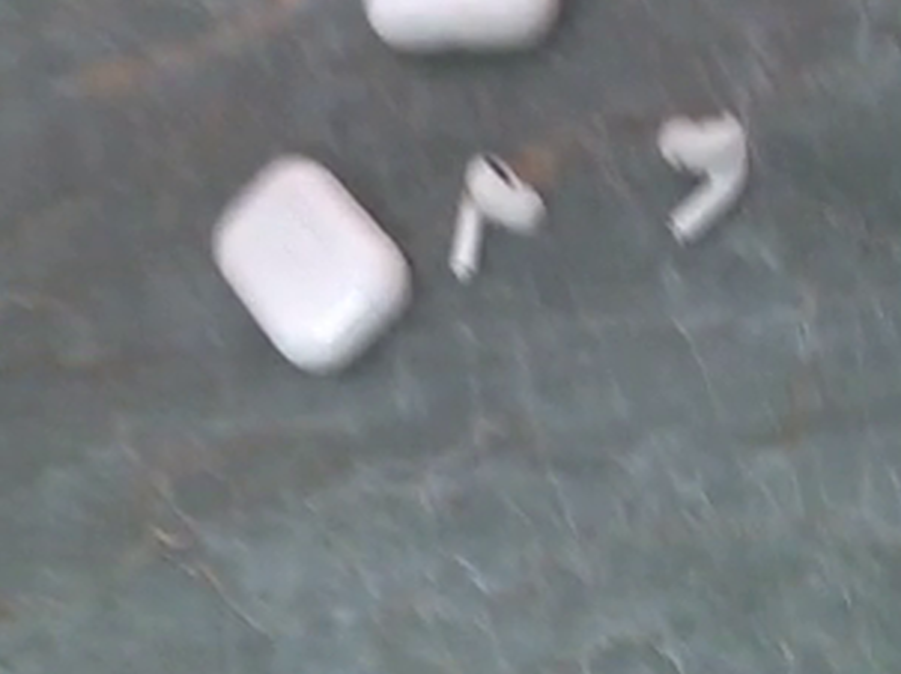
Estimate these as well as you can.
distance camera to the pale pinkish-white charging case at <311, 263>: 32.8 centimetres
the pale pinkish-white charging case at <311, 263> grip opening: 4.3 centimetres
